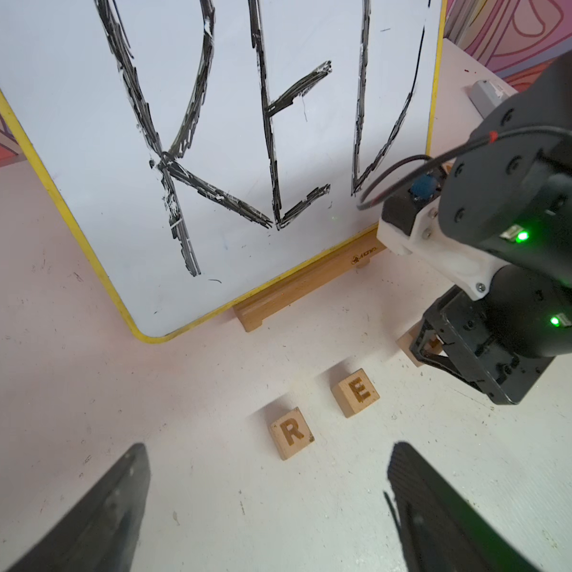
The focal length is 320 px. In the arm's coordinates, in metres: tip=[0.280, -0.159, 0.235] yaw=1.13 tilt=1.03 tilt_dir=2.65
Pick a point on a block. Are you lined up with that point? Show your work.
Block: pixel (291, 434)
Spot straight below the gripper: (250, 484)
Offset right in the picture ≈ 0.035 m
Offset up in the picture ≈ 0.035 m
Picture right, in the arm's axes = (cos(yaw), sin(yaw)) = (cos(1.13), sin(1.13)) = (0.427, 0.904)
Picture up, in the arm's axes = (-sin(yaw), cos(yaw)) = (-0.904, 0.427)
Move = offset right × picture right + offset up × picture up = 0.035 × (0.427, 0.904) + 0.035 × (-0.904, 0.427) = (-0.017, 0.047) m
New position = tip + move = (0.280, -0.159) + (-0.017, 0.047) = (0.263, -0.112) m
Length of the move = √((-0.017)² + 0.047²) = 0.050 m
Lined up (within 0.02 m)? 0.050 ≥ 0.02, so no
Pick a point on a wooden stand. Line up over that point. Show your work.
Wooden stand: pixel (266, 302)
Spot straight below the gripper: (250, 484)
Offset right in the picture ≈ 0.011 m
Offset up in the picture ≈ 0.146 m
Picture right, in the arm's axes = (cos(yaw), sin(yaw)) = (cos(1.13), sin(1.13)) = (0.427, 0.904)
Picture up, in the arm's axes = (-sin(yaw), cos(yaw)) = (-0.904, 0.427)
Move = offset right × picture right + offset up × picture up = 0.011 × (0.427, 0.904) + 0.146 × (-0.904, 0.427) = (-0.127, 0.072) m
New position = tip + move = (0.280, -0.159) + (-0.127, 0.072) = (0.153, -0.087) m
Length of the move = √((-0.127)² + 0.072²) = 0.146 m
Already lined up (within 0.02 m)? 0.146 ≥ 0.02, so no
